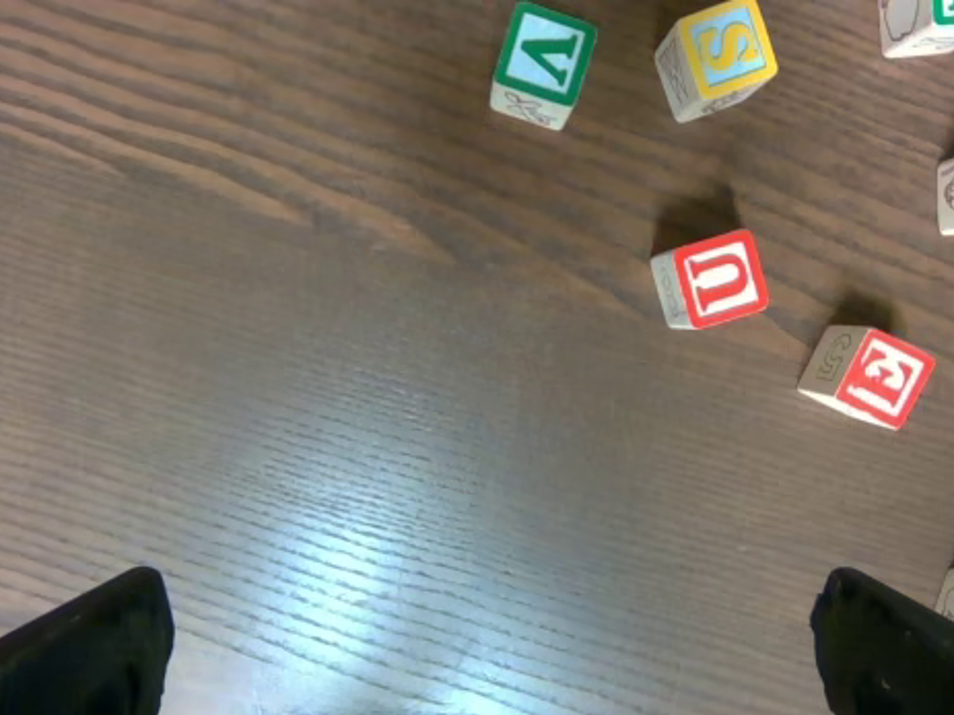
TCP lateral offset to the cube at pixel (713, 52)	right 0.080 m
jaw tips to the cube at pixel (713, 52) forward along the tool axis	0.190 m
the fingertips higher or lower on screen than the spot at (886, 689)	higher
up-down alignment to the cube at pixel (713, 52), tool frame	up 0.070 m
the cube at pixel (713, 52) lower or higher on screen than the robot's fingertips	higher
